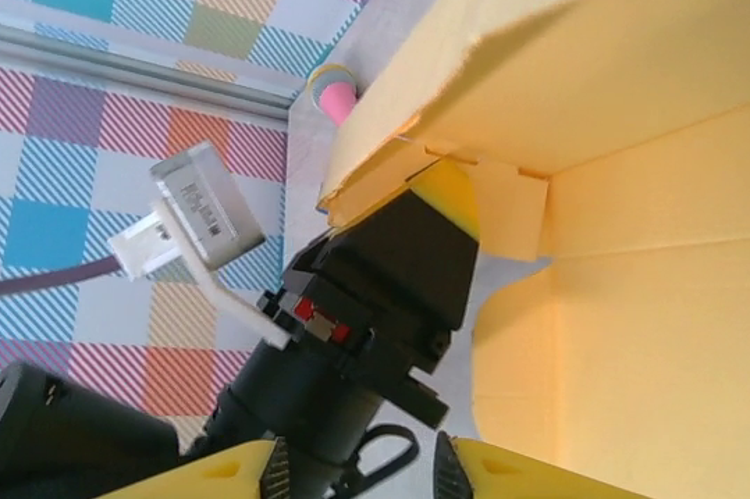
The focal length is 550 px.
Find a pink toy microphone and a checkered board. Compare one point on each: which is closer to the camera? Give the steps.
Pink toy microphone: at (331, 82), depth ≈ 56.4 cm
Checkered board: at (31, 161), depth ≈ 69.2 cm
Compare the depths: 56.4 < 69.2
Closer: pink toy microphone
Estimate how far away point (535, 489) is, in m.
0.07
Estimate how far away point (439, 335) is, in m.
0.21
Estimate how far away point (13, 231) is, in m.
0.67
